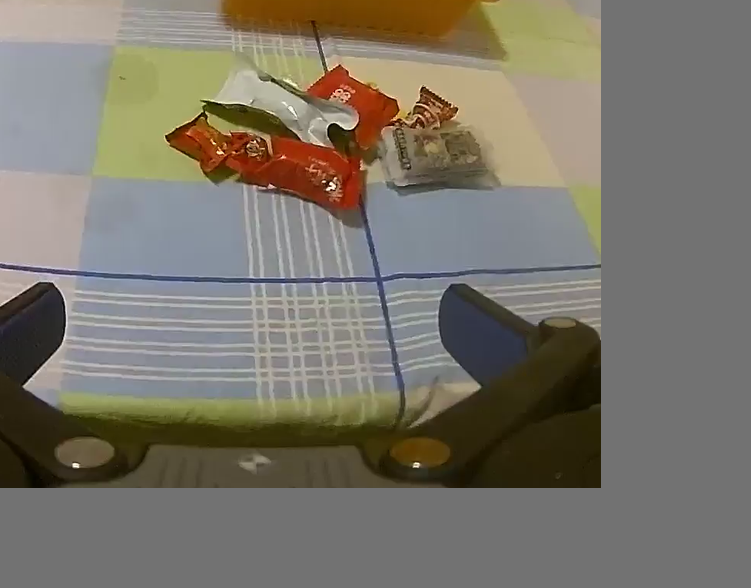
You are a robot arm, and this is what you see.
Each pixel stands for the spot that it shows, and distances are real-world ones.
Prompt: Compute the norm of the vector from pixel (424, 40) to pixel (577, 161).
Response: 18.5 centimeters

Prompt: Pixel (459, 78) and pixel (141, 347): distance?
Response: 35.6 centimeters

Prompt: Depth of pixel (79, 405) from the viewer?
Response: 26.9 centimeters

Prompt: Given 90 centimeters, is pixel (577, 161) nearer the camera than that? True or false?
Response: true

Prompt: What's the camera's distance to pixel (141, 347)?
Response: 29.3 centimeters

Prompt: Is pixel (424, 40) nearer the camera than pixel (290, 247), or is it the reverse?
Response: pixel (290, 247)

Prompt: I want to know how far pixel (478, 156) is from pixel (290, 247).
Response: 15.3 centimeters

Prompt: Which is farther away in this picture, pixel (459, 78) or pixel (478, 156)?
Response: pixel (459, 78)

